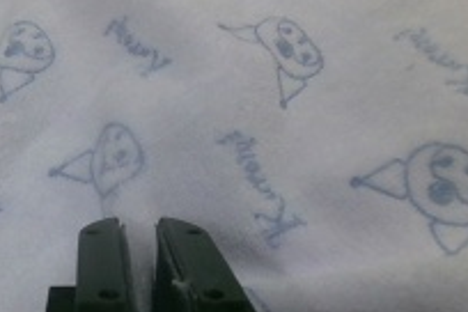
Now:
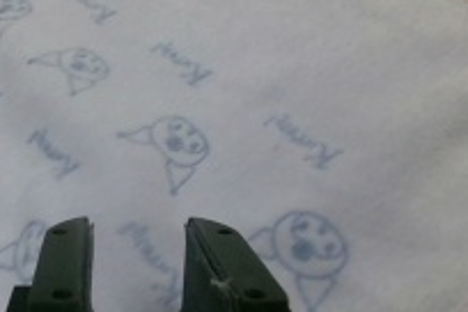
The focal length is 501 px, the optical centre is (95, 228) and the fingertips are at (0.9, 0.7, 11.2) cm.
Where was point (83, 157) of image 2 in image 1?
[176, 50]
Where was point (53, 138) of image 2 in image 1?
[137, 29]
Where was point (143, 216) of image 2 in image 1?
[249, 126]
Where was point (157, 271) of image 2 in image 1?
[261, 196]
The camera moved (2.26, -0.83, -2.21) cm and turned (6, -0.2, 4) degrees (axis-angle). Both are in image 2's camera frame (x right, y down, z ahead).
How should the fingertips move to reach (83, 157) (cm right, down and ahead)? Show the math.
In image 1: (176, 50)
Lens distortion: small
Corrected for the turn = (176, 50) rotated by (-6, 0.2, -4) degrees = (165, 102)
Parallax in x = 165 - 83 = 82 px
Pixels from centre = 165 - 95 = 70 px
Depth = (focal length * move right - pixels from centre * move ahead) / parallax = (501 * 2.26 - 70 * (-2.21)) / 82 = (1132.26 - (-154.7)) / 82 = 1286.96 / 82 = 15.7 cm
Right of the camera = (x - centre x) * depth / focal length = (83 - 95) * 15.7 / 501 = -0.4 cm
Down from the camera = (y - centre y) * depth / focal length = (157 - 228) * 15.7 / 501 = -2.2 cm
Offset = (right, down, depth) - fingertips = (-0.4, -2.2, 15.7) - (0.9, 0.7, 11.2) = (-1.3, -2.9, 4.5) cm
Between the fingers? no
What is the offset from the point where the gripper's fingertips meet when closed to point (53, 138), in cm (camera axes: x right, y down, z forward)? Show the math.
In image 1: (137, 29)
Lens distortion: small
Corrected for the turn = (137, 29) rotated by (-6, 0.2, -4) degrees = (126, 85)
Parallax in x = 126 - 53 = 73 px
Pixels from centre = 126 - 95 = 31 px
Depth = (focal length * move right - pixels from centre * move ahead) / parallax = (501 * 2.26 - 31 * (-2.21)) / 73 = (1132.26 - (-68.51)) / 73 = 1200.77 / 73 = 16.4 cm
Right of the camera = (x - centre x) * depth / focal length = (53 - 95) * 16.4 / 501 = -1.4 cm
Down from the camera = (y - centre y) * depth / focal length = (138 - 228) * 16.4 / 501 = -2.9 cm
Offset = (right, down, depth) - fingertips = (-1.4, -2.9, 16.4) - (0.9, 0.7, 11.2) = (-2.3, -3.6, 5.2) cm
Between the fingers? no
